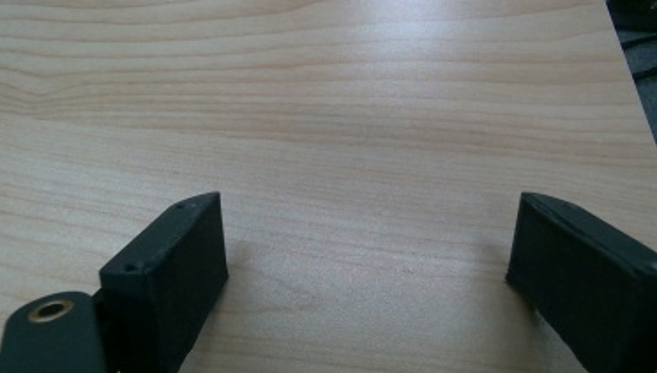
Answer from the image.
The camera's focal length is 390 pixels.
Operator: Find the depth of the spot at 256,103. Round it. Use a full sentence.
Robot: In this image, the depth of the spot at 256,103 is roughly 13 cm.
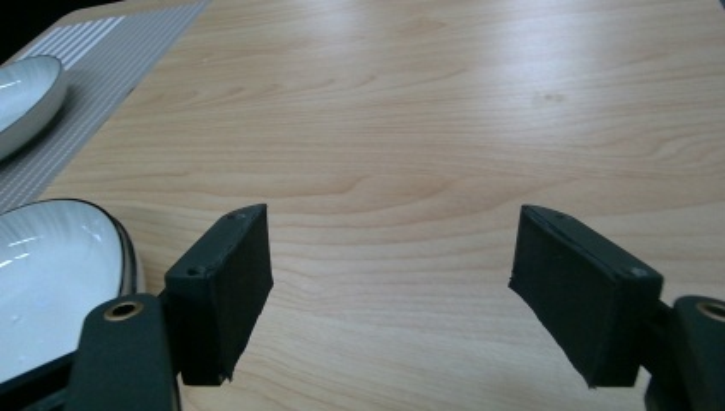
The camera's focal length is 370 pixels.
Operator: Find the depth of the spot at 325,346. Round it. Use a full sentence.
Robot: In this image, the depth of the spot at 325,346 is roughly 17 cm.
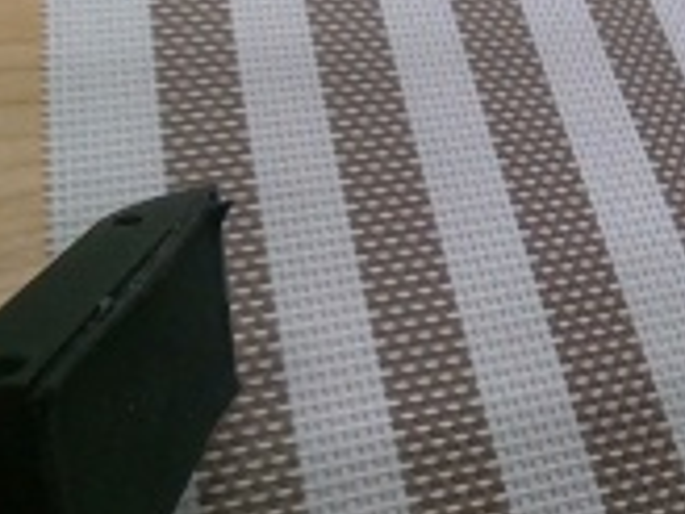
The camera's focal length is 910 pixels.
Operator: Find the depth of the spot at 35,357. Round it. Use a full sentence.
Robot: In this image, the depth of the spot at 35,357 is roughly 7 cm.
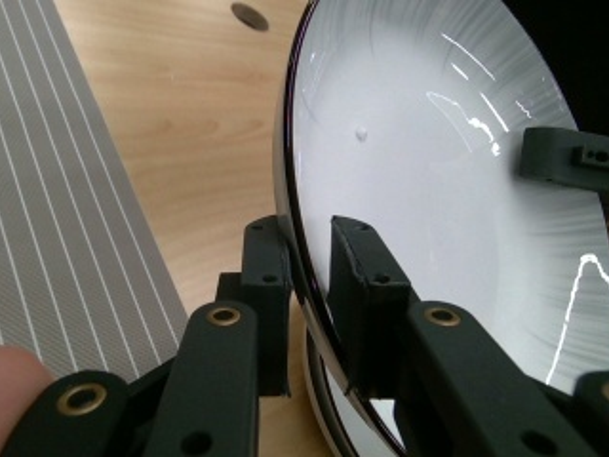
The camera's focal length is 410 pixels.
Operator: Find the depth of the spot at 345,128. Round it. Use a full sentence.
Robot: In this image, the depth of the spot at 345,128 is roughly 16 cm.
